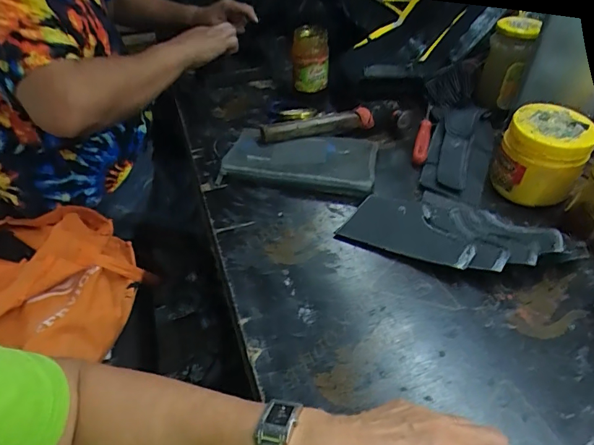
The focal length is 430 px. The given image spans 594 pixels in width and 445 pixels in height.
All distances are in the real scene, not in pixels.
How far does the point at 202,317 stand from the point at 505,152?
1.04 metres

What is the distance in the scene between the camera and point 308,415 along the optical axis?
284 mm

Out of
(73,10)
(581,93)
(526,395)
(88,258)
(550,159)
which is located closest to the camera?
(526,395)

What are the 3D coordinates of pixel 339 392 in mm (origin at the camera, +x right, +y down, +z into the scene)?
(36, 146, 367)

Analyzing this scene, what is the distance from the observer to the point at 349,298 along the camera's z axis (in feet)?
1.43

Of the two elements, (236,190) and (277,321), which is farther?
(236,190)

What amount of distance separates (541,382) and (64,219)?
73.9cm

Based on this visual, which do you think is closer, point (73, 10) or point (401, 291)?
point (401, 291)

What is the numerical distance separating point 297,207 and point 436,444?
0.33 metres

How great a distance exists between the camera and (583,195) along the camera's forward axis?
471 millimetres

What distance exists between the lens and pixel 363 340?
1.318ft

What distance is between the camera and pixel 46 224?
770 mm

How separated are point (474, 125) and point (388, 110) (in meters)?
0.12

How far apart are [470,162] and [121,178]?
1.968 ft

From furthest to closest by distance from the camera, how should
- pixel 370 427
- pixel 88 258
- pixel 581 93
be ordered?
1. pixel 88 258
2. pixel 581 93
3. pixel 370 427

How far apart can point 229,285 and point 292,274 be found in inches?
2.69

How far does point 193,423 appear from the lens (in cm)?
28.7

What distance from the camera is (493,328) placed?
0.41 meters

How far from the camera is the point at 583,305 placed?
424 mm

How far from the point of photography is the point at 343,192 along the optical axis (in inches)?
21.53

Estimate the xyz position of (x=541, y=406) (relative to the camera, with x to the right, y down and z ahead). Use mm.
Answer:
(201, 152, 351)

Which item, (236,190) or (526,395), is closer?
(526,395)

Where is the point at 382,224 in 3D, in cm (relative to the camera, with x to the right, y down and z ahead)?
(9.9, 0.2, 49.9)
